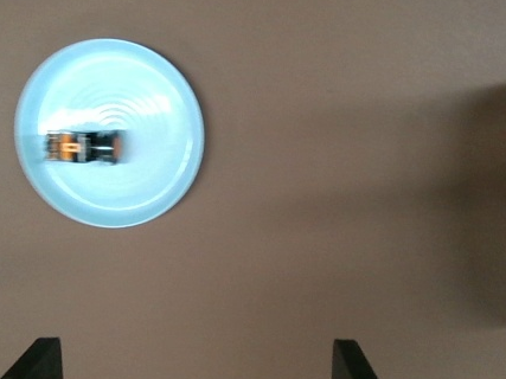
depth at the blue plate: 17.9 inches
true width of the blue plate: 7.3 inches
